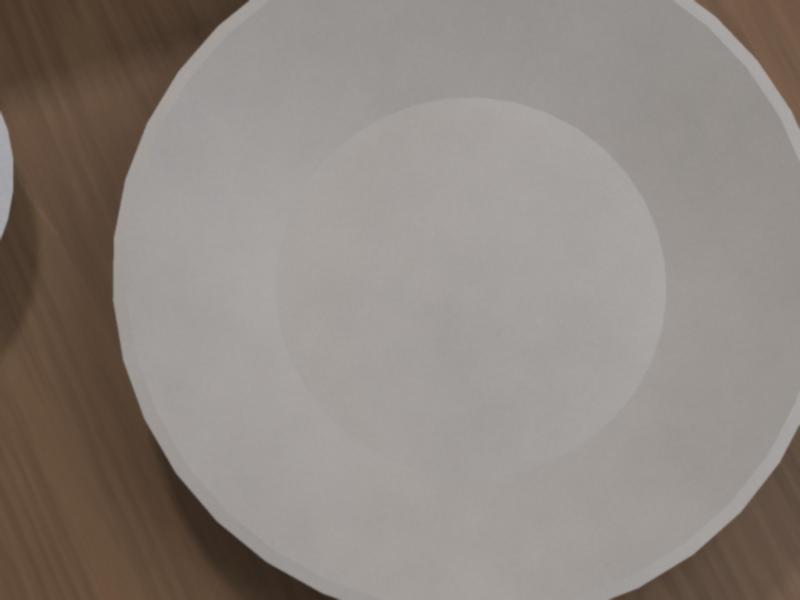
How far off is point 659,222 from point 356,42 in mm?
83

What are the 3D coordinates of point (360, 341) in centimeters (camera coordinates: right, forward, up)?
(-0.9, 52.6, -1.0)

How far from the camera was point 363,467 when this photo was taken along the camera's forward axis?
1.696 feet

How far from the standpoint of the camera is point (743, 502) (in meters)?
0.496

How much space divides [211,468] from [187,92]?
0.088 m

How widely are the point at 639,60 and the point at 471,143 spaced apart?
0.044 m

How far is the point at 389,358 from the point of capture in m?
0.525

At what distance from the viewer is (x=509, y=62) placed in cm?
53.7

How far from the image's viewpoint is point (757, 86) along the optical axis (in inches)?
20.39

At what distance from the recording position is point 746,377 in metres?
0.511

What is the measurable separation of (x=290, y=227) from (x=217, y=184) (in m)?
0.021

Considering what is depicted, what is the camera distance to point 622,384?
1.716 feet

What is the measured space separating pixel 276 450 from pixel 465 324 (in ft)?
0.177

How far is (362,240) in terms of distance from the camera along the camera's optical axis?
0.531m

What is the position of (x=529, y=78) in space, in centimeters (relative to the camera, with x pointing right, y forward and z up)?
(3.1, 53.7, 5.3)

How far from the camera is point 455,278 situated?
1.736 feet

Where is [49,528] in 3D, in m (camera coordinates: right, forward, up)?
(-0.081, 0.521, -0.053)

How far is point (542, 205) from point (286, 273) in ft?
0.205

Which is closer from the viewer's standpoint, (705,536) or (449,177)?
(705,536)
